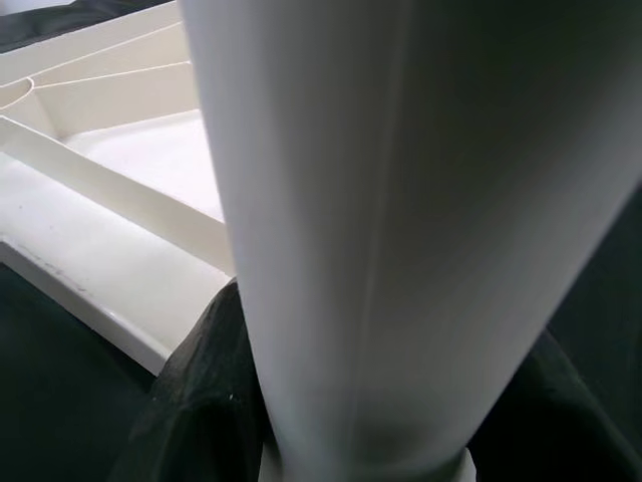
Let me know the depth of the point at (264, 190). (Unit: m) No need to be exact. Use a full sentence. Relative to the camera, the point at (264, 190) sits at a depth of 0.06 meters.
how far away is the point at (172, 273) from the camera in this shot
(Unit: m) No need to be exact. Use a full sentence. The point at (172, 273) is at a depth of 0.16 meters.
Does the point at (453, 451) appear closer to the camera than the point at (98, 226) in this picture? Yes
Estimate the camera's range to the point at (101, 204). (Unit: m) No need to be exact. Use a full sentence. From the lens, the point at (101, 204) is about 0.20 meters away.
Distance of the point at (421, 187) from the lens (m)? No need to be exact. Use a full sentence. Along the camera's viewing axis, the point at (421, 187) is 0.05 meters out.
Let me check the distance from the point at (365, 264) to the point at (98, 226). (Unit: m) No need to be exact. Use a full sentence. Measured in 3D, the distance from the point at (365, 264) to the point at (98, 226) is 0.17 meters.
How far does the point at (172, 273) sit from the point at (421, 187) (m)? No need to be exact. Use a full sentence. The estimated distance from the point at (172, 273) to the point at (421, 187) is 0.13 meters.
